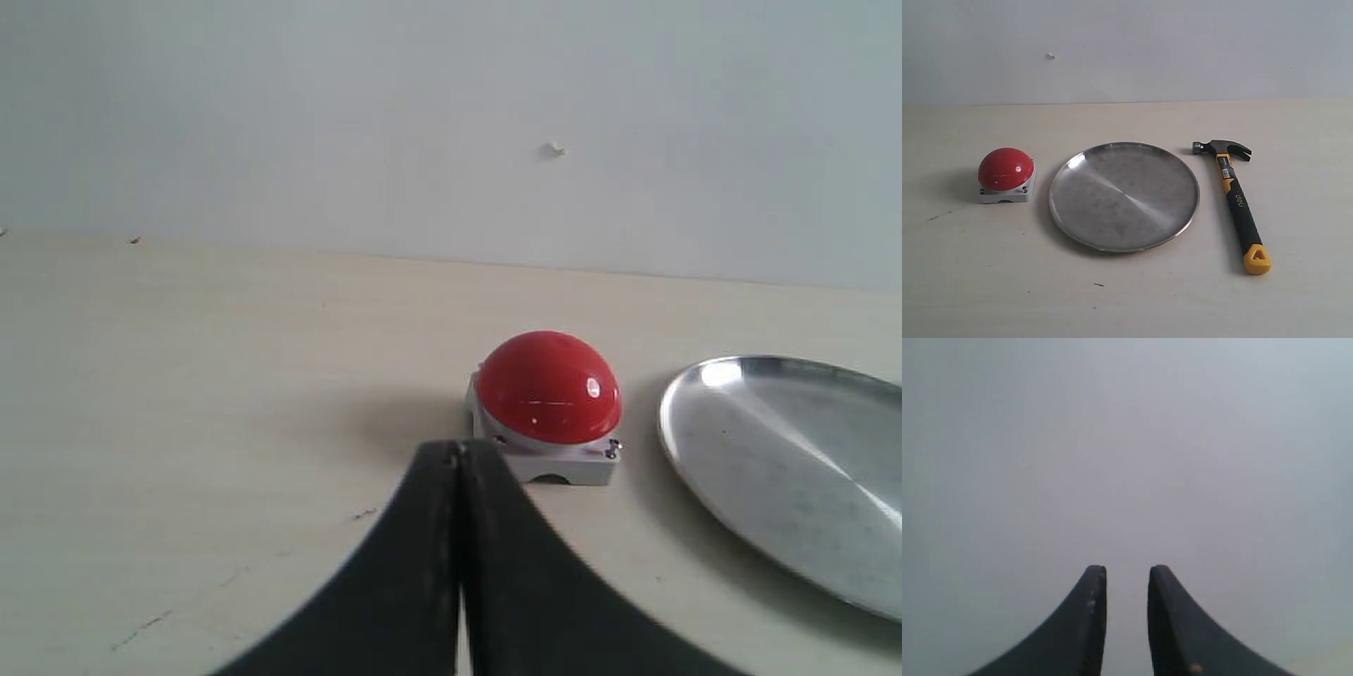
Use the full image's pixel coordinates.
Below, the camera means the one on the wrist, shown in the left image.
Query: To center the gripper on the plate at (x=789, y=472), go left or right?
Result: right
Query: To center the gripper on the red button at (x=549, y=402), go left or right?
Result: right
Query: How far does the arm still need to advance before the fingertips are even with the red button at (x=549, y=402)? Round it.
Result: 0.24 metres
